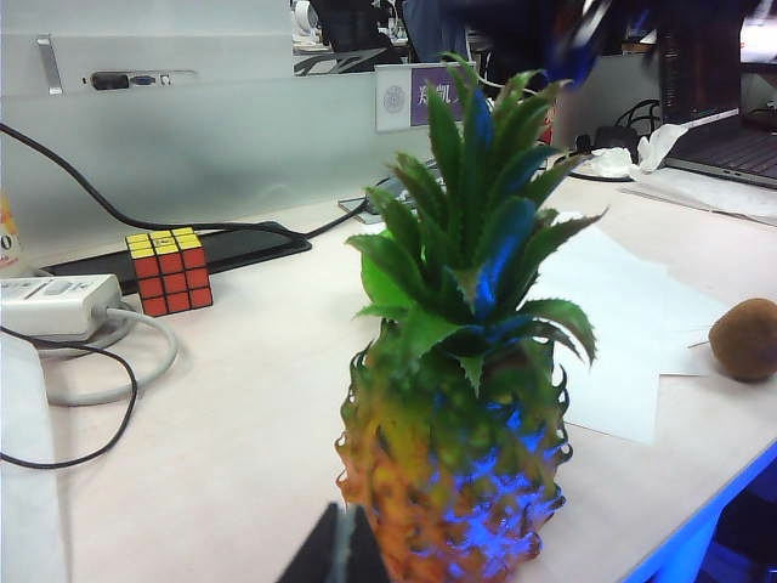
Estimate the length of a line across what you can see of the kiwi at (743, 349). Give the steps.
True size ≈ 5.5 cm
Edge pixels: (743, 303), (743, 379)
Size in the image = 379 - 303 = 76 px
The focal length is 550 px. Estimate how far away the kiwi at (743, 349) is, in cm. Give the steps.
Depth = focal length × true size / size in the image = 550 × 5.5 / 76 = 39.8 cm
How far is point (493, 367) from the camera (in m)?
0.204
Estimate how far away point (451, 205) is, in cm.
18.7
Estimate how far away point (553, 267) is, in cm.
57.2
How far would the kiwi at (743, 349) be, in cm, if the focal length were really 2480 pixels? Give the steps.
Depth = focal length × true size / size in the image = 2480 × 5.5 / 76 = 179.5 cm
